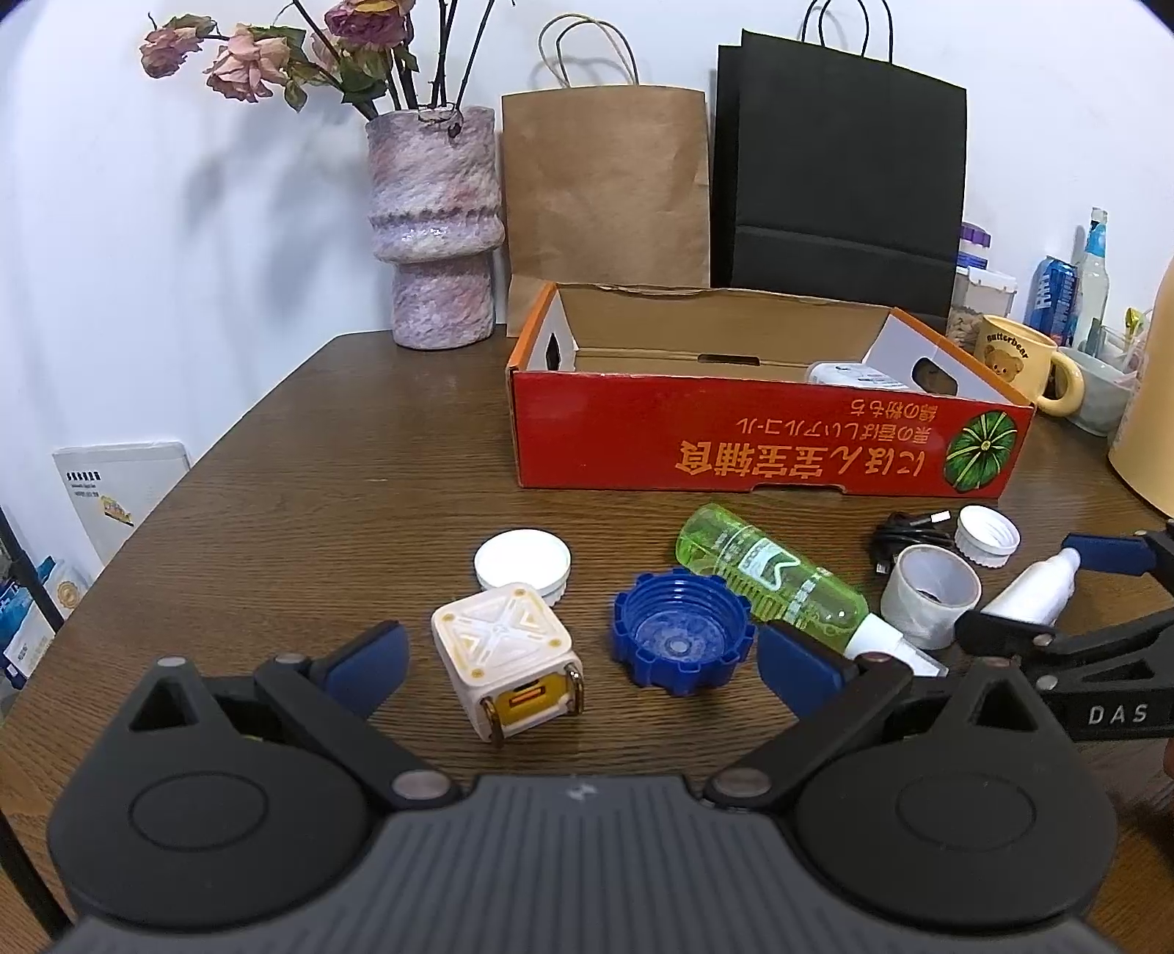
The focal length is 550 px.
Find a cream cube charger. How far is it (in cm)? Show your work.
Position in the image: (507, 652)
Edge pixels: (451, 682), (570, 636)
Size in the image = √((570 - 451)² + (682 - 636)²) = 128 px
Real size ≈ 4.2 cm
Distance from the camera = focal length · real size / size in the image = 550 · 4.2 / 128 = 18.0 cm
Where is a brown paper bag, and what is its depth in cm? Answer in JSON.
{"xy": [604, 197], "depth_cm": 48.5}
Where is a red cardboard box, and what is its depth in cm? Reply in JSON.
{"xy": [734, 448], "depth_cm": 29.0}
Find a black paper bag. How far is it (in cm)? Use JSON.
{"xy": [837, 169], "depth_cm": 41.8}
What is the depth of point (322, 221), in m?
0.55
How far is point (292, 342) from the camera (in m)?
0.64
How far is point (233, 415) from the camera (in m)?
0.69
